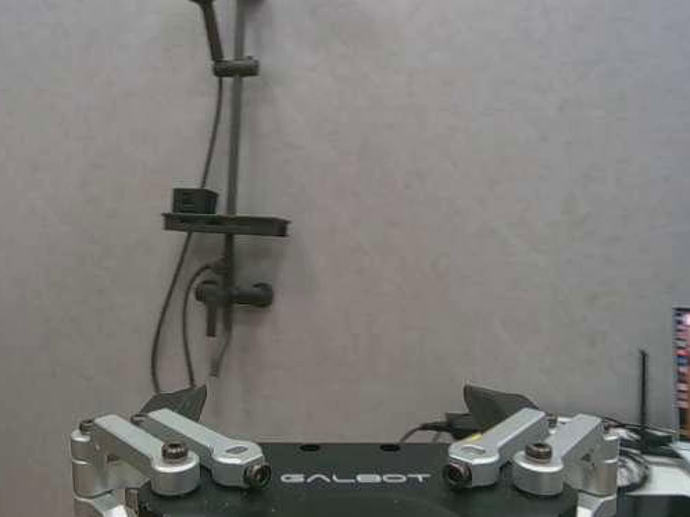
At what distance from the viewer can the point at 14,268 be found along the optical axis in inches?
56.58

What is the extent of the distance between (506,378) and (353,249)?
17.18 inches

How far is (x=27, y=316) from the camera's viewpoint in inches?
56.36

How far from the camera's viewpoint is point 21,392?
4.728ft

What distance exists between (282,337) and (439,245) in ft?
1.387

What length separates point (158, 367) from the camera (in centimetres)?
135.2

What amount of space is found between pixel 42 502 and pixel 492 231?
1.390 meters

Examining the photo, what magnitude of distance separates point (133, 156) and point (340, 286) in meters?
0.626

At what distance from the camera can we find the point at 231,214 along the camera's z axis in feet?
4.088

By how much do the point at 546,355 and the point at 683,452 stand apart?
32.1cm

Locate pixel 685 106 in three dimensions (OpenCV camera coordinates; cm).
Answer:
(66.8, -29.9, 111.3)

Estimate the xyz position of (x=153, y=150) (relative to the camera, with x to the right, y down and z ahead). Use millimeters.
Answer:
(-481, -271, 1344)

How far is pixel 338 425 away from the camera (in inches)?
49.85

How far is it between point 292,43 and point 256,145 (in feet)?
0.812

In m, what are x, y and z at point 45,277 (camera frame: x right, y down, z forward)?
(-0.811, 0.050, 1.417)

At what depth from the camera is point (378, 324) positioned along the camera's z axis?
1243 mm

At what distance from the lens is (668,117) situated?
111.9cm

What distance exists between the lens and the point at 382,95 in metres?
1.230
